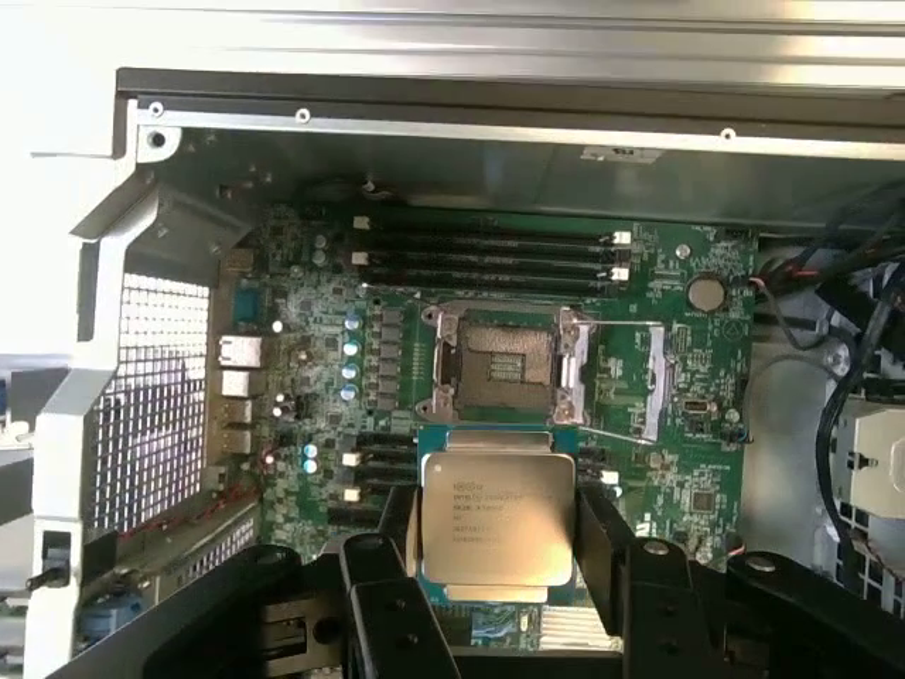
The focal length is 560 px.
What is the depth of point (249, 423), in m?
0.328
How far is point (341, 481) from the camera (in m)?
0.338
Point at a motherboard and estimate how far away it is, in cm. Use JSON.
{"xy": [403, 338], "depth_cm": 33.6}
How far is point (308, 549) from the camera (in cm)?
34.2
